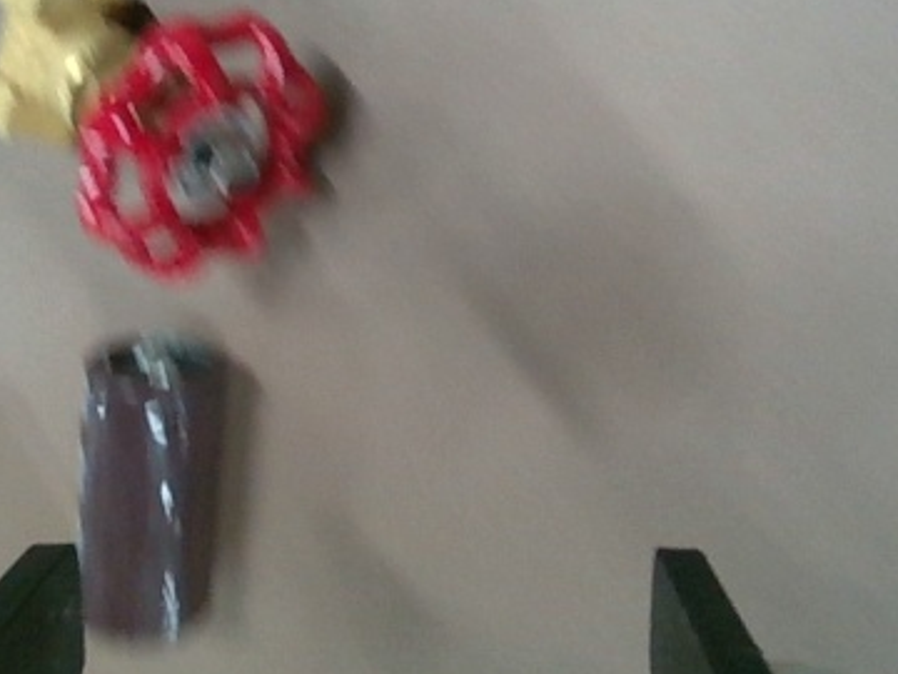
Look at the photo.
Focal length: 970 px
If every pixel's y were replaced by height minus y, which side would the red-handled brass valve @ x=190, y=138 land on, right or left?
left
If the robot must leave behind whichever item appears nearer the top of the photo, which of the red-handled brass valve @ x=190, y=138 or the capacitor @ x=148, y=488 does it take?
the capacitor
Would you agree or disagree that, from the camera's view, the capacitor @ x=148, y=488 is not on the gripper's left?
disagree
